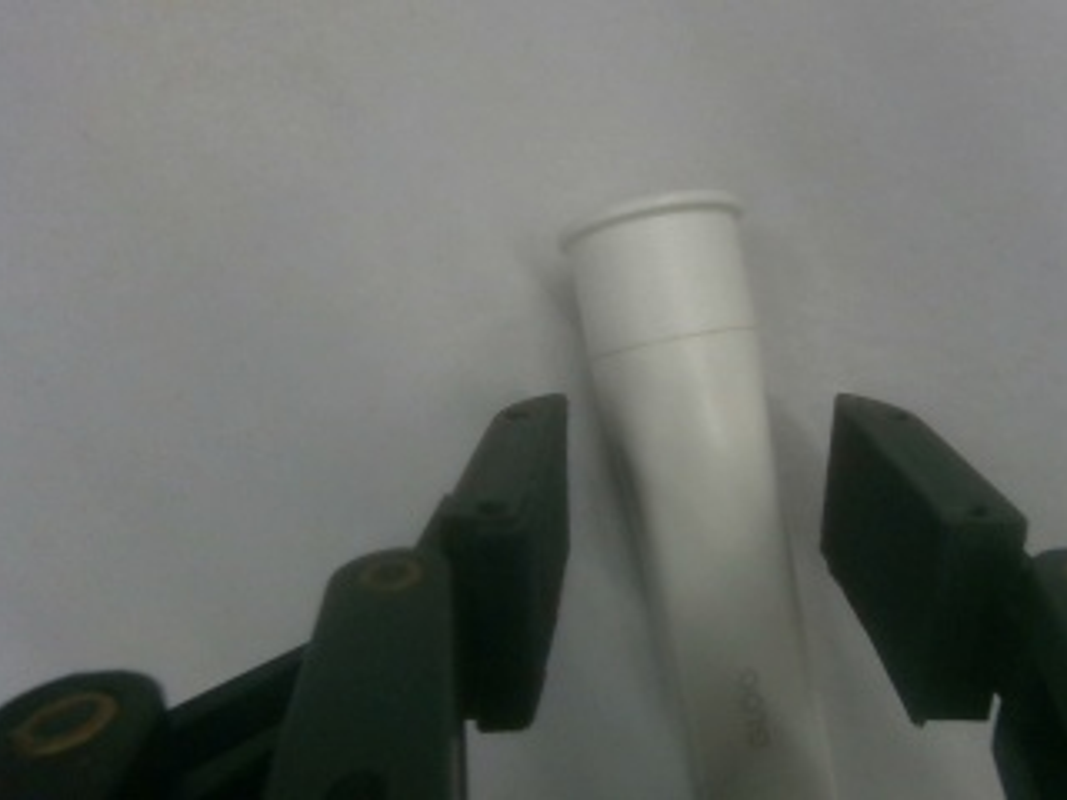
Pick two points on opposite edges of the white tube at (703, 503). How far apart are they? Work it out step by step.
Physical size ≈ 1.9 cm
Edge pixels: (637, 515), (775, 492)
Apparent size = √((775 − 637)² + (515 − 492)²) = 140 px
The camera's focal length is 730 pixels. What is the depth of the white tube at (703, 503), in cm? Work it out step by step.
Depth = focal length × physical size / apparent size = 730 × 1.9 / 140 = 9.9 cm
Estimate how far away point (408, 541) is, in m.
0.120
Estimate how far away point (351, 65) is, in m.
0.122
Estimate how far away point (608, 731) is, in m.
0.121
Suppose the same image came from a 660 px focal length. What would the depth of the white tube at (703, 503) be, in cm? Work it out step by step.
Depth = focal length × physical size / apparent size = 660 × 1.9 / 140 = 9.0 cm
